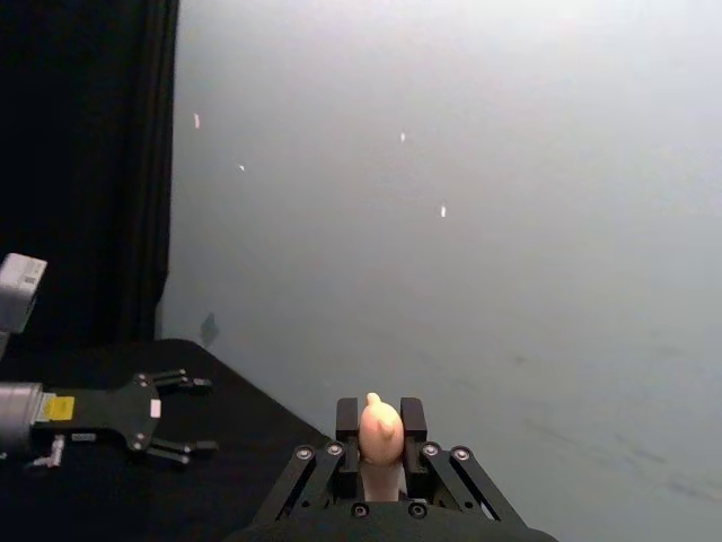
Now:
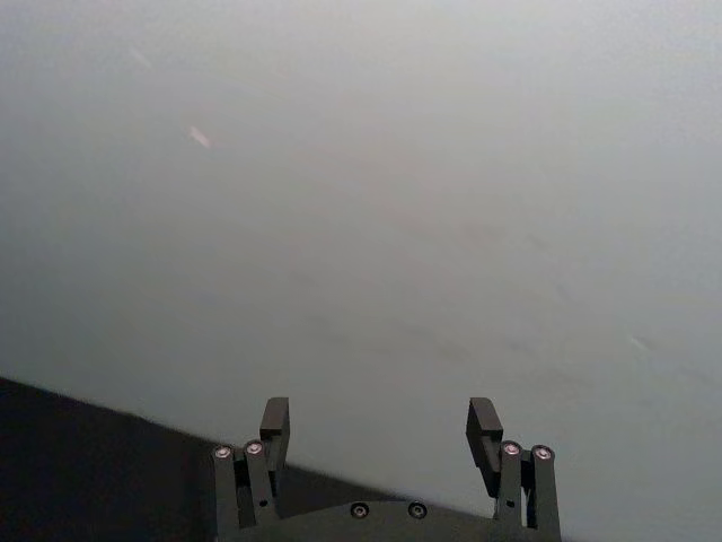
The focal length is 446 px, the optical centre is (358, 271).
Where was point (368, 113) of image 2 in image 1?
[624, 213]
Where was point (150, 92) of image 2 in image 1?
[404, 164]
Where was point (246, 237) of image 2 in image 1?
[467, 308]
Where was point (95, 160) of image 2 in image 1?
[345, 214]
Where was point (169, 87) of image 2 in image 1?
[422, 162]
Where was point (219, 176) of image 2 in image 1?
[452, 247]
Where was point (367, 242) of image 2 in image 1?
[597, 341]
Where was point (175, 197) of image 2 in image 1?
[407, 257]
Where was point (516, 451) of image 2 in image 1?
on the gripper
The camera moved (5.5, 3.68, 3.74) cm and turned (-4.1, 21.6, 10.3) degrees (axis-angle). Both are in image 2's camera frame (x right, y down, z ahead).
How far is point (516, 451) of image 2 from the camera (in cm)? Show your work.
In image 1: it moves with the camera, so can't triangulate
Depth ≈ 13.9 cm
